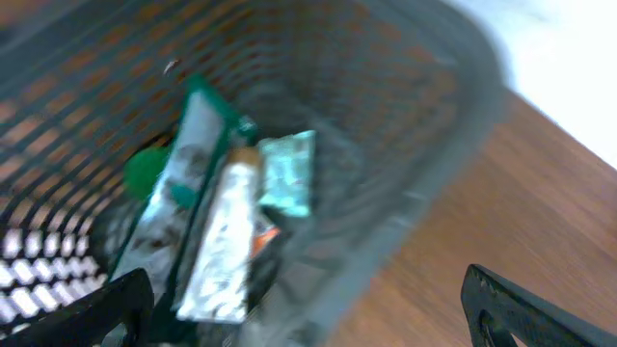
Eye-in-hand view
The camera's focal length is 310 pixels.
**Question:** How far off is the teal packet at <287, 173> from the hand's fingertips in cm? Roughly is fine. Don't use digits.
**Answer:** Thirty-three centimetres.

**Question:** Where does the silver tube-like packet at <227, 252> sit, left or right, with respect to the gripper?
**Answer:** Left.

**Question:** Does the green-and-white packet at <188, 155> lie closer than 14 centimetres to the tips of the claw? (Y/N)
**Answer:** N.

**Question:** After a 10 centimetres push forward along its pointing axis, is the end effector still shy of the silver tube-like packet at <227, 252>? (Y/N)
**Answer:** Y.

